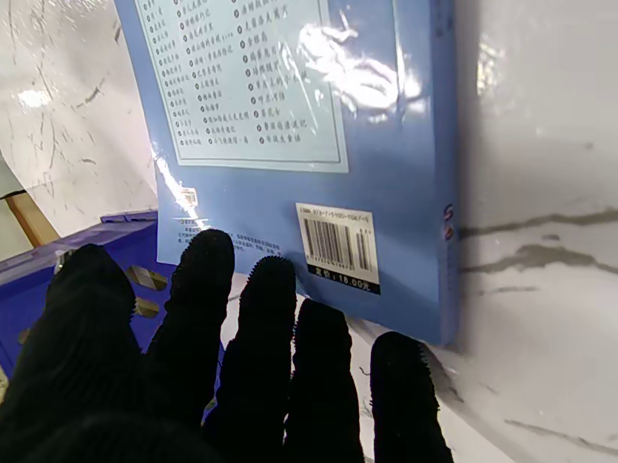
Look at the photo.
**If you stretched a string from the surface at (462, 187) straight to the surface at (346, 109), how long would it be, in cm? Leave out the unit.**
3.5

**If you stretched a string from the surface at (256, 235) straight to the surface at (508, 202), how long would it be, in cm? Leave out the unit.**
8.2

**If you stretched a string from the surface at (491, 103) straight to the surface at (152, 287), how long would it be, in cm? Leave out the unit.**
20.8

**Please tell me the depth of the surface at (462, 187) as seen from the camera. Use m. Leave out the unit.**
0.109

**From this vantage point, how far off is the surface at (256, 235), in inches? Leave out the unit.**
5.9

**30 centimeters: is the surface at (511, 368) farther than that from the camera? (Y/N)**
N

